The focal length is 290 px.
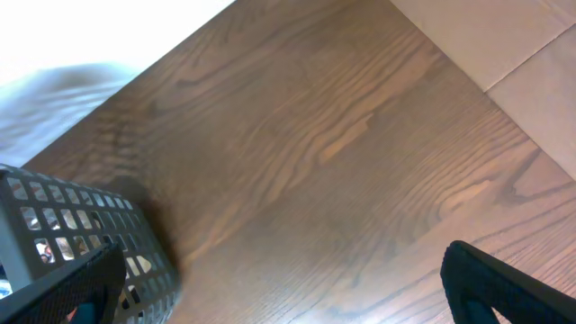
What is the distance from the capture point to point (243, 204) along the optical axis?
0.49 m

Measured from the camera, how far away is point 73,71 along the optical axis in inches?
18.55

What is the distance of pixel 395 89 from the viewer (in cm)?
48.6

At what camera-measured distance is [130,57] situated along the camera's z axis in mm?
519

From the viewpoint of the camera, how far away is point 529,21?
47.0cm

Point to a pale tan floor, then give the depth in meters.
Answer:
[517,27], 0.471 meters

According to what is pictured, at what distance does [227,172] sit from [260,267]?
16.7 centimetres

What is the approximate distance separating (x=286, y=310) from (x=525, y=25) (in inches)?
23.51

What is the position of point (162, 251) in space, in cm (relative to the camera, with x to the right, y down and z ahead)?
(-20.5, 15.1, 48.5)

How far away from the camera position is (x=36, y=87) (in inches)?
17.88

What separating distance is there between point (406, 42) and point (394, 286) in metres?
0.40

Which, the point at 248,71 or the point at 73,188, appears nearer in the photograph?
the point at 73,188

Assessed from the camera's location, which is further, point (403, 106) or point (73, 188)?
point (403, 106)

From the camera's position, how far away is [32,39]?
39.4cm

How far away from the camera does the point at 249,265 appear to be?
1.553ft

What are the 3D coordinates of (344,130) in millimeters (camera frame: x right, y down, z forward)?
(98, -50, 487)

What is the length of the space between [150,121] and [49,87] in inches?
6.22

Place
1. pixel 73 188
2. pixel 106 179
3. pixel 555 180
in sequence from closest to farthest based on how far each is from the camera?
pixel 73 188 → pixel 555 180 → pixel 106 179

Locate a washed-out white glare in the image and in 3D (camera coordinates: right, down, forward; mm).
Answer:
[81, 37], at (-306, -185, 433)
